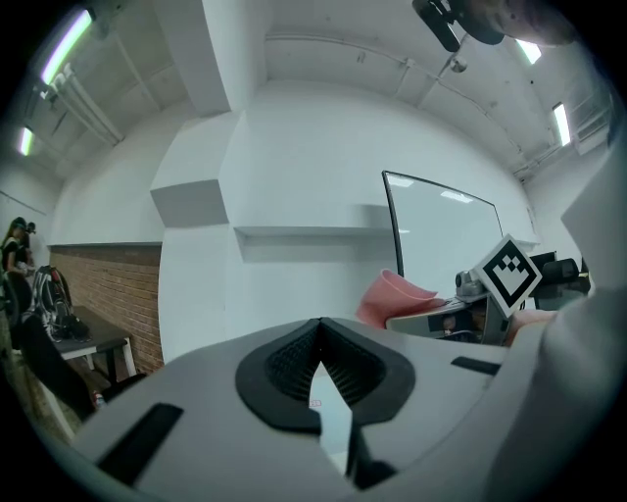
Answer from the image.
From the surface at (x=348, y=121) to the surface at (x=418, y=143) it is 635 millimetres.
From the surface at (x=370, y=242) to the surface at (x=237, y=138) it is 942 millimetres.
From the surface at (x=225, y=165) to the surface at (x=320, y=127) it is 691 millimetres.
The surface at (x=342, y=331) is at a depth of 84 millimetres.
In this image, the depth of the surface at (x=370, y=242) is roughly 870 millimetres.
